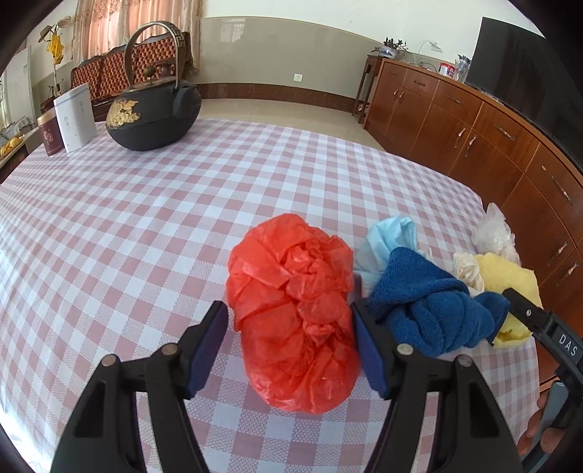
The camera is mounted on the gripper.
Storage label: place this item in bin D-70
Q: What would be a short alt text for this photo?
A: Gripper reaching toward crumpled wads on a table
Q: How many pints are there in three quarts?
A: There are six pints in three quarts.
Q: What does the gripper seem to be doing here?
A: Picking up crumpled items
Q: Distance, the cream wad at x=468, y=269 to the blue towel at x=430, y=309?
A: 7.5 centimetres.
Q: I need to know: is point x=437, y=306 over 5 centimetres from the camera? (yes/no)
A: Yes.
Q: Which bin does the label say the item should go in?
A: Bin D-70
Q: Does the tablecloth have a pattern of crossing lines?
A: Yes, it has a pattern of crossing lines.
